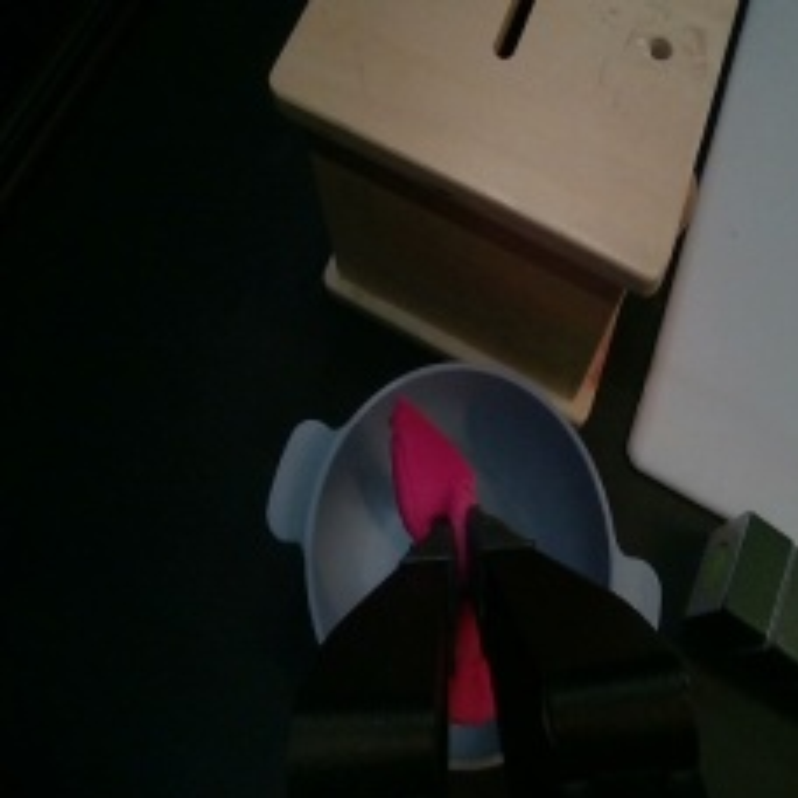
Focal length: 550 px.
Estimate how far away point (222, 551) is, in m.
0.31
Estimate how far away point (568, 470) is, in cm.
26.5
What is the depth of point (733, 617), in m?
0.26
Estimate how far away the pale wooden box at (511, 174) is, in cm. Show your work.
Physical size ≈ 16.2 cm
Endpoints: (303, 125), (684, 216)
Apparent size = √((684 - 303)² + (216 - 125)²) = 392 px
Distance from the camera = focal length × physical size / apparent size = 550 × 16.2 / 392 = 22.7 cm
